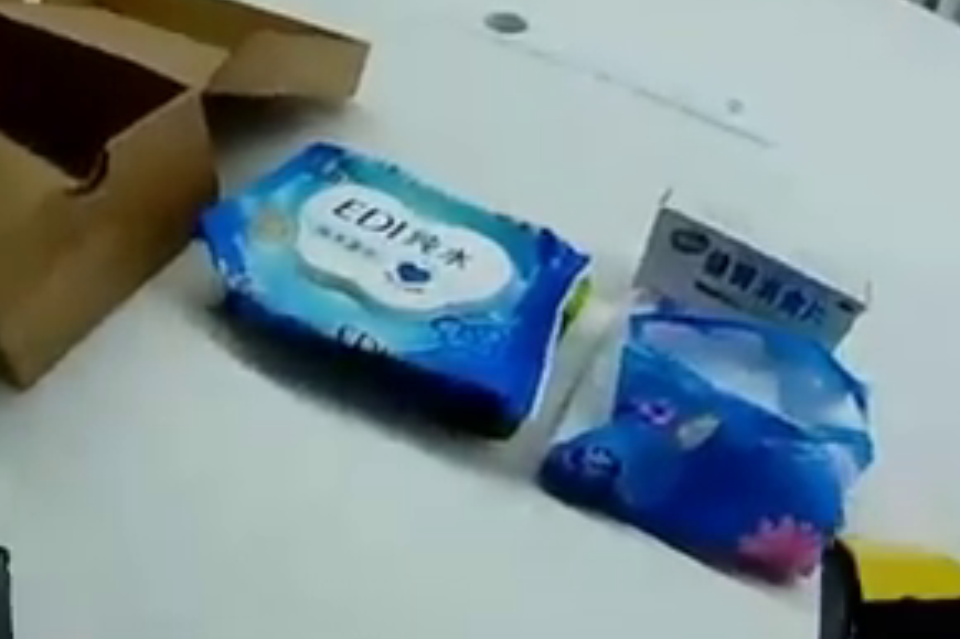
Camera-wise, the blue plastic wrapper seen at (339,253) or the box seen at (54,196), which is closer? The box
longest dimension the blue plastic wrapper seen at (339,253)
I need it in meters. ~0.176 m
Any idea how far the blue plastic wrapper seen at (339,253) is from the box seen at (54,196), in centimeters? ~13.5 cm
